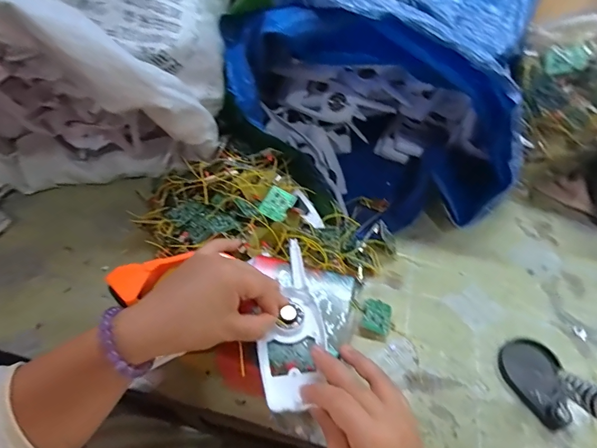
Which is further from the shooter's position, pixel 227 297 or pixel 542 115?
pixel 542 115

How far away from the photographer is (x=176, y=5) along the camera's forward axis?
0.446 meters

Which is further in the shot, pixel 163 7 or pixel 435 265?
pixel 435 265

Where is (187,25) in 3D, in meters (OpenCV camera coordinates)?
(-0.130, -0.233, 0.451)

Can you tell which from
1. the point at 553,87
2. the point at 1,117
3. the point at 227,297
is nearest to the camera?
the point at 227,297

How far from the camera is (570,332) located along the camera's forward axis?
0.458 metres

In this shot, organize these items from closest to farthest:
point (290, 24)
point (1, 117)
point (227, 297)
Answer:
1. point (227, 297)
2. point (290, 24)
3. point (1, 117)

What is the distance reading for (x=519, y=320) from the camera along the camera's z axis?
1.518ft

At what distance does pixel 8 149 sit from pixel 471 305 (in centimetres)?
67.5

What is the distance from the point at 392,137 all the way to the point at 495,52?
18.8 centimetres

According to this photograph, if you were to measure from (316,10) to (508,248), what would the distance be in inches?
15.91

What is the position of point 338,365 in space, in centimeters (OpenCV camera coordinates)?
(3.3, 11.7, 31.4)

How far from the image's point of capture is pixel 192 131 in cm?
46.8

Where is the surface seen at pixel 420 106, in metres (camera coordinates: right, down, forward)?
(0.191, -0.182, 0.591)

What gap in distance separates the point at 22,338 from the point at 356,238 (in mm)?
420

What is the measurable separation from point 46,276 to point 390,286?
1.441 feet

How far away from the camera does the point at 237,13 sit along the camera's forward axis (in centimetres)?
49.9

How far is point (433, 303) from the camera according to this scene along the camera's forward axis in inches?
19.05

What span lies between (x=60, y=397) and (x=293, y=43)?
1.376 ft

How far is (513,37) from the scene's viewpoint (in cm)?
51.5

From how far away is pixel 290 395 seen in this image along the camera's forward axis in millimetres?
311

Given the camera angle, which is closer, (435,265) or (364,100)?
(435,265)

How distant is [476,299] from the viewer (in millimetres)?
488
